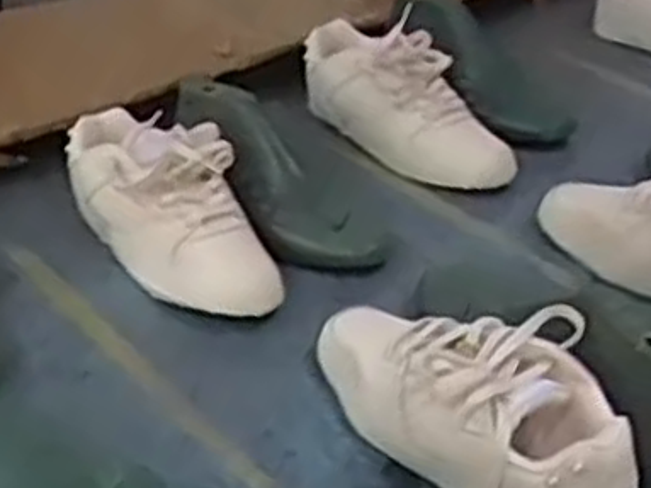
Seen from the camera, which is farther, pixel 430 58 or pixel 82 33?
pixel 82 33

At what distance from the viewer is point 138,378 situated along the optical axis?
83.7 centimetres

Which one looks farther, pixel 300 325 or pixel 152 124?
pixel 152 124

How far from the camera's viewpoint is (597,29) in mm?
1456

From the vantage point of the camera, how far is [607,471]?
2.160ft

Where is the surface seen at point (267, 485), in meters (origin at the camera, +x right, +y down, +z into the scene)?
(-0.037, 0.156, 0.739)

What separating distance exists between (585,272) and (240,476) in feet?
1.243

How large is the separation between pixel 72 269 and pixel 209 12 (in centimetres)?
48.1

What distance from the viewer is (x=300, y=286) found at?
92.9cm

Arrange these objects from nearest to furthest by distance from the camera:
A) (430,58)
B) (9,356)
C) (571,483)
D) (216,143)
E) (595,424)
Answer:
1. (571,483)
2. (595,424)
3. (9,356)
4. (216,143)
5. (430,58)

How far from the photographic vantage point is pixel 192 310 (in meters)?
0.895

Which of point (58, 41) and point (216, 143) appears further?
point (58, 41)

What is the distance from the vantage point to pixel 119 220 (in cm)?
94.0

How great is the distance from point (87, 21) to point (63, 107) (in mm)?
132

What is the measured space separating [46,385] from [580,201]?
0.459 meters

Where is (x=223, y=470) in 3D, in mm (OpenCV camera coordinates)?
(-67, 148, 749)

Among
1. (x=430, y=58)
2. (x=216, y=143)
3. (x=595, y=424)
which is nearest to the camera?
(x=595, y=424)

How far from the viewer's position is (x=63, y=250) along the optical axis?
980 millimetres

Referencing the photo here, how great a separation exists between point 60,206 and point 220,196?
16.8cm

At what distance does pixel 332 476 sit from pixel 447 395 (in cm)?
11.8

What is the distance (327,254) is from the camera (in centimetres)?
94.8

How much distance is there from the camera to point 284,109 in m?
1.245

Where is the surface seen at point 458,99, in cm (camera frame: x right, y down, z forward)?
(13.0, -14.2, 112.5)
